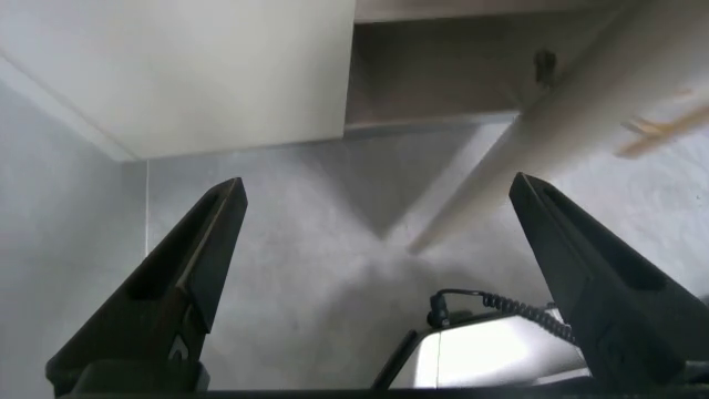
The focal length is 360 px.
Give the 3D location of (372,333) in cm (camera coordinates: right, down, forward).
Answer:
(3.6, 25.3, 70.8)

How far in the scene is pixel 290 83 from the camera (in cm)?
49.6

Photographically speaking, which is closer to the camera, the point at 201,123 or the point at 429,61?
the point at 201,123

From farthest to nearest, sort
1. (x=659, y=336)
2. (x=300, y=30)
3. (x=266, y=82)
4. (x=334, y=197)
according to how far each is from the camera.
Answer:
(x=334, y=197) > (x=266, y=82) > (x=300, y=30) > (x=659, y=336)

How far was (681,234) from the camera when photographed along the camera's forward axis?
0.83m

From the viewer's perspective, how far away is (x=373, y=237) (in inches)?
30.07

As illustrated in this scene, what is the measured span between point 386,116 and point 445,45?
0.21 meters

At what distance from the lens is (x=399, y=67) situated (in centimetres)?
71.1

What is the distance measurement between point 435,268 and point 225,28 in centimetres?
57.8

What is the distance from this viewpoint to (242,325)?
2.267 ft

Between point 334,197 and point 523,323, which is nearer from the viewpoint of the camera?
point 523,323

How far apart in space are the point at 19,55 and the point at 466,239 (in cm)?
75.0

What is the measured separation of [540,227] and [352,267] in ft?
2.13

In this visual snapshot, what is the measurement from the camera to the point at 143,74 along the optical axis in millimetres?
427

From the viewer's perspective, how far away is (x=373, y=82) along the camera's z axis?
697mm

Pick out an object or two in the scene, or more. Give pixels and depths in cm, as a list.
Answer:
- floor (332, 256): 74.5 cm

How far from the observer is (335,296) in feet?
2.37

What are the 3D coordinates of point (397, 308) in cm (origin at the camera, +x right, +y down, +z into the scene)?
(8.6, 21.1, 72.5)
